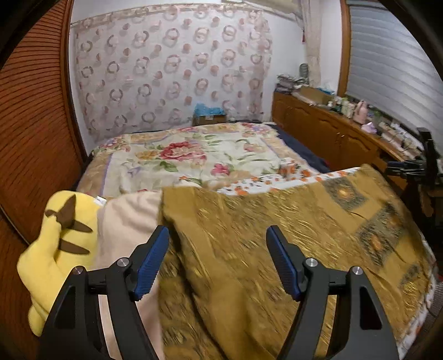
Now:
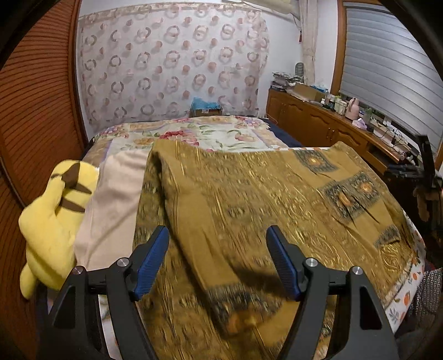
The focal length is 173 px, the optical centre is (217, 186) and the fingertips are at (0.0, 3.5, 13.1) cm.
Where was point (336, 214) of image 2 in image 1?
[369, 263]
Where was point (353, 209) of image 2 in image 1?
[383, 252]
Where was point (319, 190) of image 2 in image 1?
[353, 236]
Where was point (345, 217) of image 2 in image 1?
[376, 264]
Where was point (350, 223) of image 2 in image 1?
[381, 269]
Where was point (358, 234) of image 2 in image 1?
[387, 282]
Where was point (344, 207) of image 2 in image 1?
[376, 252]
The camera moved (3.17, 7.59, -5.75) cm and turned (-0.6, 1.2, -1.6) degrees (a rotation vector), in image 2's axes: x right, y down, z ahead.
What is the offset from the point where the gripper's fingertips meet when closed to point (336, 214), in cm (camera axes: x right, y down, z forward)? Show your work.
In image 1: (369, 263)
Lens distortion: too large to triangulate
Estimated depth ~ 22.5 cm
Right of the camera ~ 19.0 cm
Down from the camera ~ 4.5 cm
Offset = (right, down, depth) - fingertips = (19.0, 4.5, 22.5) - (0.0, 3.5, 13.1) = (19.0, 1.0, 9.4) cm
Would the fingertips close on that exact spot? no
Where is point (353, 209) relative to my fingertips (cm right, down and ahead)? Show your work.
In image 1: (383, 252)
Lens distortion: too large to triangulate
Estimated depth ~ 23.0 cm
Right of the camera ~ 23.8 cm
Down from the camera ~ 4.0 cm
Offset = (right, down, depth) - fingertips = (23.8, 4.0, 23.0) - (0.0, 3.5, 13.1) = (23.8, 0.5, 9.9) cm
Would the fingertips close on that exact spot? no
